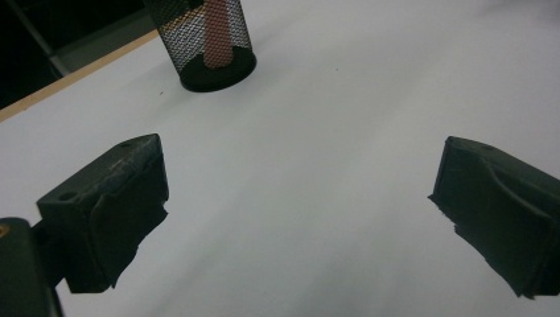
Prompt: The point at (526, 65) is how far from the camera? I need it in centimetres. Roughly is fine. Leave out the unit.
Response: 22

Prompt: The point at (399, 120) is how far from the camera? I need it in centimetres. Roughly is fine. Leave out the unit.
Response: 21

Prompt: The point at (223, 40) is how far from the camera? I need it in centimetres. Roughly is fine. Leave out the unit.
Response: 27

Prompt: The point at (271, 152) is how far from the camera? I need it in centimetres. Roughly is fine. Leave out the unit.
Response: 21

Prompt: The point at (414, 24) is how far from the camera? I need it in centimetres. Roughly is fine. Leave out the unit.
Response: 30

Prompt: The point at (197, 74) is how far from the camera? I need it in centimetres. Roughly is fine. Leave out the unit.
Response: 29

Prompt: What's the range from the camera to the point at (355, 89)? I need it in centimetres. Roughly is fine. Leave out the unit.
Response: 24

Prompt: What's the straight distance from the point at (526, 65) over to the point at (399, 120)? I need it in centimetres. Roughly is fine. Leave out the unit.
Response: 12

